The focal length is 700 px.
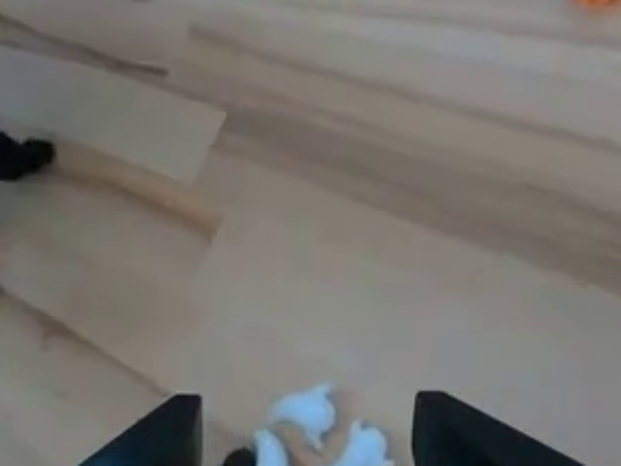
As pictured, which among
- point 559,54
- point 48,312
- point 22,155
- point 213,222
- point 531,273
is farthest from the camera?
point 22,155

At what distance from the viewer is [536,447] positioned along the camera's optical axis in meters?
0.086

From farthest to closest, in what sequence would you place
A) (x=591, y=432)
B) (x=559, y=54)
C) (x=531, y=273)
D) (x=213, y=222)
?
(x=213, y=222) → (x=559, y=54) → (x=531, y=273) → (x=591, y=432)

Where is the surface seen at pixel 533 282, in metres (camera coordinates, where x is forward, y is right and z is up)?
(0.263, 0.081, -0.019)

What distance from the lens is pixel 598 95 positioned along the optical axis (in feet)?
0.906

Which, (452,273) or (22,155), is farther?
(22,155)

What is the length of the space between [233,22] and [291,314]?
0.533 ft

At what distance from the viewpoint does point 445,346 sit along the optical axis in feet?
0.878

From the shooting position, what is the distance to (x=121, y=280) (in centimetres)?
34.7

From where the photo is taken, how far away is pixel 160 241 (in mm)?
344

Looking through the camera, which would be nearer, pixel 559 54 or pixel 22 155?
pixel 559 54

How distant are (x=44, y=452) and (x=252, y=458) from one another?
0.404 ft

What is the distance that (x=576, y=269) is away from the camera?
10.16 inches

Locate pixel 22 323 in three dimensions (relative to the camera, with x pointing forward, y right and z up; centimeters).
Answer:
(36.8, -15.8, -4.9)

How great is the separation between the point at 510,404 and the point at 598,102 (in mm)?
118

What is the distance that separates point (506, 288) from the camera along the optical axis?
0.873ft

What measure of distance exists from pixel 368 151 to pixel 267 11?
4.06 inches

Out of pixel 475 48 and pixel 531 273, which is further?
pixel 475 48

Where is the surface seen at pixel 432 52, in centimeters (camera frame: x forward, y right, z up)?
(31.2, 5.1, 7.6)

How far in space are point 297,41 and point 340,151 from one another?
0.067 m

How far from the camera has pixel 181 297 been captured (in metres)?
0.328

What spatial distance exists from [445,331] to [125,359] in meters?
0.155

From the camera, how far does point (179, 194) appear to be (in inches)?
13.74
